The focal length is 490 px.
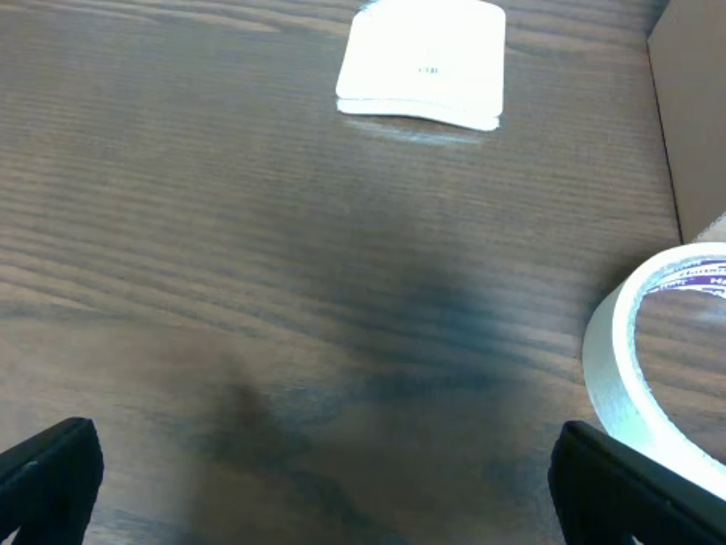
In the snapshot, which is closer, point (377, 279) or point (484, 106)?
point (377, 279)

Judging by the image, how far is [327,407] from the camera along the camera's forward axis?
177 mm

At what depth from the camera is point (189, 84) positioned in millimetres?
251

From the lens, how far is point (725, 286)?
0.197 meters

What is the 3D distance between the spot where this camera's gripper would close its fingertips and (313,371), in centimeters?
8.8

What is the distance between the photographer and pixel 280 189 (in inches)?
8.70

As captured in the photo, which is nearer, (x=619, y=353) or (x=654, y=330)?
(x=619, y=353)

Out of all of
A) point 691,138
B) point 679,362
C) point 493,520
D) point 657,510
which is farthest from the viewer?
point 691,138

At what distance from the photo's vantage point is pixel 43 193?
21.5 cm

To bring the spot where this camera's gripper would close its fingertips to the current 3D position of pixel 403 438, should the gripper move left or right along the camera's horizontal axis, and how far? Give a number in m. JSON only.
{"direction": "right", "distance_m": 0.023}

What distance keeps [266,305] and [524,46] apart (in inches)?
7.87

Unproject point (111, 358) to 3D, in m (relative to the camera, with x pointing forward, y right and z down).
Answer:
(0.181, -0.097, 0.033)

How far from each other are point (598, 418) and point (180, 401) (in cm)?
14.9

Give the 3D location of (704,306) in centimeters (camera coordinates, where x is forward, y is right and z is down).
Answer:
(20.2, 13.2, 1.3)

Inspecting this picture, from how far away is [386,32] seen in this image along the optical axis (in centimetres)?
24.9

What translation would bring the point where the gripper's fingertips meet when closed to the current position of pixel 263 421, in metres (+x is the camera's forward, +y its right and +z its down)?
(0.078, -0.027, 0.019)

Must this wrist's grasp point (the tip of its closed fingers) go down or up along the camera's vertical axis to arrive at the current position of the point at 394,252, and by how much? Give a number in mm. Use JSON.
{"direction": "up", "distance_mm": 42}

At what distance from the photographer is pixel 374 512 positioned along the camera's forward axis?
0.162 meters

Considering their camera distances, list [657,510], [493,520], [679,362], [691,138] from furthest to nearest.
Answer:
[691,138]
[679,362]
[493,520]
[657,510]

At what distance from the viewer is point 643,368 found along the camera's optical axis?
18.9 cm

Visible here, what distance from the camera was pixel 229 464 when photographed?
6.52 inches

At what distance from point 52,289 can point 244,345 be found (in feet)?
0.283

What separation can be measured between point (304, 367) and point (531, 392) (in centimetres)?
8.3

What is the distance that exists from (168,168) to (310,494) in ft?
0.513

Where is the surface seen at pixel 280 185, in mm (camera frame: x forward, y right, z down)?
(222, -38, -40)

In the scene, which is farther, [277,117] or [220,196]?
[277,117]

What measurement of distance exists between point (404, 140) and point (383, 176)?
24 mm
